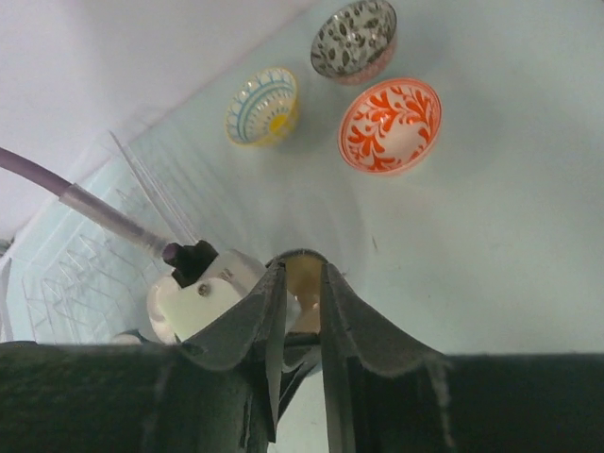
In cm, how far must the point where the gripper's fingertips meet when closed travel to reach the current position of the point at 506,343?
28.1

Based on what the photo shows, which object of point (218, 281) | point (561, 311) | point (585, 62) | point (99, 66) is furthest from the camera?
point (99, 66)

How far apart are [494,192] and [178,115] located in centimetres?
56.9

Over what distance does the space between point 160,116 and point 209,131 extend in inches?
5.97

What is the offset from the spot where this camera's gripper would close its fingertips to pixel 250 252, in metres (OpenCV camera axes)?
(-0.068, 0.017, 0.392)

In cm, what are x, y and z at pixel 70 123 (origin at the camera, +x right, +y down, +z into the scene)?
(-41.9, -18.7, 73.4)

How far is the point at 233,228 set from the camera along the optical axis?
573 millimetres

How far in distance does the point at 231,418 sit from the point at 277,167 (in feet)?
1.729

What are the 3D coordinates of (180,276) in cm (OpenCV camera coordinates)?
(-5.6, 2.3, 18.9)

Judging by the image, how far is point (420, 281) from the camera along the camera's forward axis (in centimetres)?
40.9

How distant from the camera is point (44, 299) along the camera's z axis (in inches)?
30.33

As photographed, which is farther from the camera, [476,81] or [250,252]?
[250,252]

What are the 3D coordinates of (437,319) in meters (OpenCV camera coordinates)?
(0.130, 0.089, 0.387)

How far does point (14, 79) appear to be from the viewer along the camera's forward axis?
0.643 m

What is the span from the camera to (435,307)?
39.3 centimetres

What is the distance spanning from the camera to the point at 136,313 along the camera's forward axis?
61.1 centimetres

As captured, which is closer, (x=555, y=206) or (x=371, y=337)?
(x=371, y=337)

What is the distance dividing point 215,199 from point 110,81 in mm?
290

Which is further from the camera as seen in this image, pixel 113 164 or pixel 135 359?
pixel 113 164

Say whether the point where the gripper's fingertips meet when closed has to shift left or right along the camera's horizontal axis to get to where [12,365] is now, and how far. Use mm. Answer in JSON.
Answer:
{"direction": "left", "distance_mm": 24}

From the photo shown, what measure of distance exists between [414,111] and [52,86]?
0.588m

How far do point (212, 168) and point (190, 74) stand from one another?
193mm

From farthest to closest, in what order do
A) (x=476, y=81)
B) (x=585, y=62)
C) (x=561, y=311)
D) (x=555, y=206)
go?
(x=476, y=81) → (x=585, y=62) → (x=555, y=206) → (x=561, y=311)

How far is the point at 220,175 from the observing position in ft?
2.063

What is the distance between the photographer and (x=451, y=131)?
44.8cm

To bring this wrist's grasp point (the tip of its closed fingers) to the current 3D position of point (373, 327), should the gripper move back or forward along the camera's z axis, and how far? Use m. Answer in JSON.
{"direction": "back", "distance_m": 0.061}

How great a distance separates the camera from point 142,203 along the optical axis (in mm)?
708
